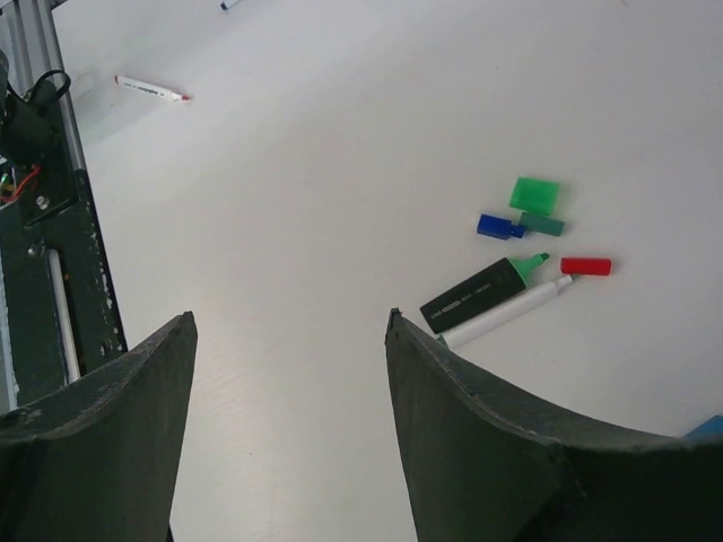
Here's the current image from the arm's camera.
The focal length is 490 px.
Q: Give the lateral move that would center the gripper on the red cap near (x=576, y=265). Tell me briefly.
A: Probably 20.1 cm right.
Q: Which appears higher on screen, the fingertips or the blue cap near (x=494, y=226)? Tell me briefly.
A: In the frame, the blue cap near (x=494, y=226) appears higher than the fingertips.
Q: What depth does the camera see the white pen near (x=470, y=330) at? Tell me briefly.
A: 35.1 cm, roughly.
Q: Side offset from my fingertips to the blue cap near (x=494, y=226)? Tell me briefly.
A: From here, 15.2 cm right.
